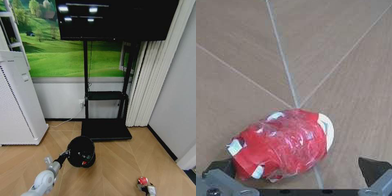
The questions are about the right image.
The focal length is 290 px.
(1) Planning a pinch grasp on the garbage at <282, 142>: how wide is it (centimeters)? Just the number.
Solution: 4.7
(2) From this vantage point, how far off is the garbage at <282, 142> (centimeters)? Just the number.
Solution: 19.3
